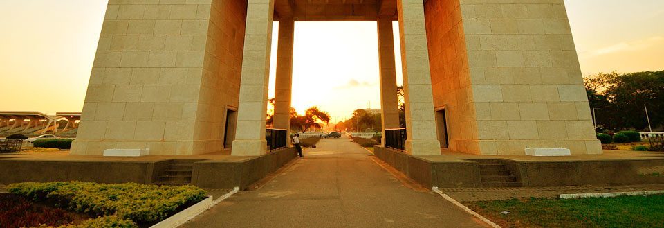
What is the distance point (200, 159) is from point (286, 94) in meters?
10.1

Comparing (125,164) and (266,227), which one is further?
(125,164)

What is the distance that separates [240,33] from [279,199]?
1511cm

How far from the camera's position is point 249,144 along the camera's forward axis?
37.1ft

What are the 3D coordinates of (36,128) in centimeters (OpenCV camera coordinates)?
(-8839, 434, 6600)

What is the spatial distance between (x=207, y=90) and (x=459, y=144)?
15585mm

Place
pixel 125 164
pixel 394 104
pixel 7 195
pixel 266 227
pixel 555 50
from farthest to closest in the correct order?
pixel 394 104
pixel 555 50
pixel 125 164
pixel 7 195
pixel 266 227

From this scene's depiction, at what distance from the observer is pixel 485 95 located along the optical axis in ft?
40.2

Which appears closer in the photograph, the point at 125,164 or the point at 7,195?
the point at 7,195

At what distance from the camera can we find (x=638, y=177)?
7887mm

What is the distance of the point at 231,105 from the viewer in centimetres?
1636

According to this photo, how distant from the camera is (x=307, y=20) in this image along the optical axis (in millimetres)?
22609

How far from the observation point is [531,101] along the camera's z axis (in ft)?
40.0

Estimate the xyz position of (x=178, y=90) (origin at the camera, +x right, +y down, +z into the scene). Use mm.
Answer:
(-8675, -1326, 12445)

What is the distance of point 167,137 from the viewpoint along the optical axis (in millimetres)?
12047

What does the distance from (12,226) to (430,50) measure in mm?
20154

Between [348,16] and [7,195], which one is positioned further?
[348,16]

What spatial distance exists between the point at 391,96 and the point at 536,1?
10.8 m

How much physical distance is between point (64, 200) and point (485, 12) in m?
19.6

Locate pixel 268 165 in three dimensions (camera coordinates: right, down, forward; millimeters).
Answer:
(-3172, 2537, 10945)

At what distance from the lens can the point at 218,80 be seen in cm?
1455

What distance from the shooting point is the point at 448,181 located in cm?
801

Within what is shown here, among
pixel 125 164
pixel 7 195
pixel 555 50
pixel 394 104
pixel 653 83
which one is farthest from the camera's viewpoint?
pixel 653 83
